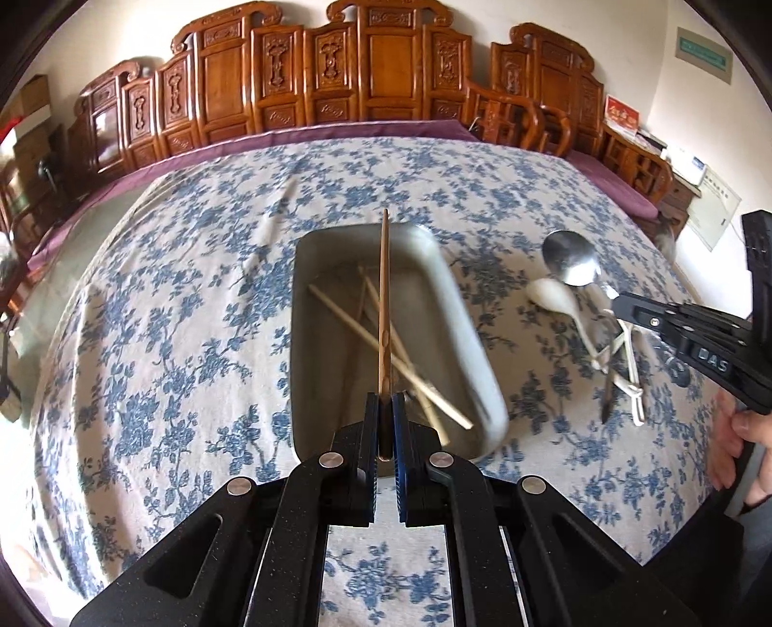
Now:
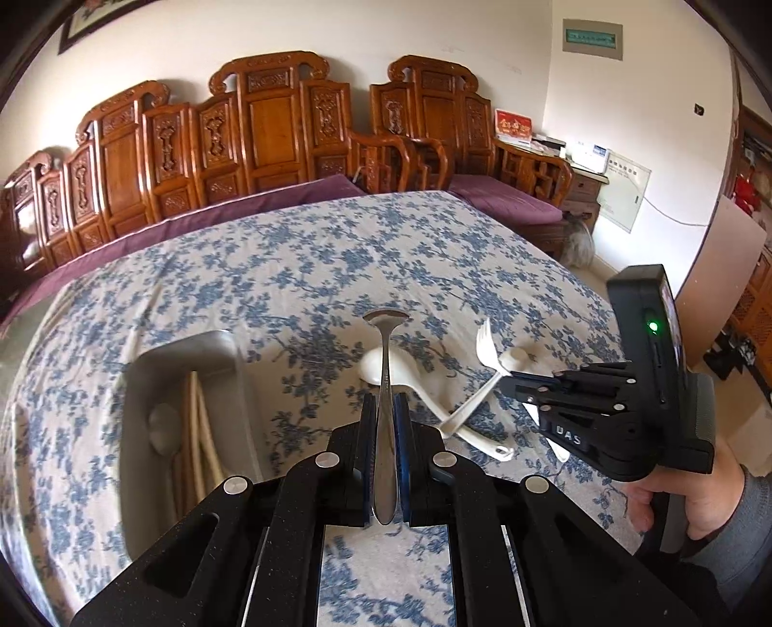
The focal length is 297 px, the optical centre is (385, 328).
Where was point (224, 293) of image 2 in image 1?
[377, 197]
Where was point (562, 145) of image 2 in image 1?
[664, 147]
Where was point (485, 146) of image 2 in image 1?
[594, 127]
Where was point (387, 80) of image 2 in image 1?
[509, 41]
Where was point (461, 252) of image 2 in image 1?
[590, 220]
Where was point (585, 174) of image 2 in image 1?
[682, 182]
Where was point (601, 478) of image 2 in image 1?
[683, 439]
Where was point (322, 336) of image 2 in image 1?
[489, 257]
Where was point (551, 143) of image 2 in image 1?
[654, 142]
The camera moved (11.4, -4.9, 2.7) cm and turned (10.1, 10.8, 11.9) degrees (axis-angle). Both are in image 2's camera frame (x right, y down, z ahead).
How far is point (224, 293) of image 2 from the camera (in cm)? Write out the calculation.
Match in image 1: (377, 197)
Lens distortion: too large to triangulate
Estimated depth ≈ 37.7 cm
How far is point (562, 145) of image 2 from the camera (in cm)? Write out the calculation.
Match in image 1: (664, 147)
Lens distortion: too large to triangulate
Estimated depth ≈ 137.1 cm
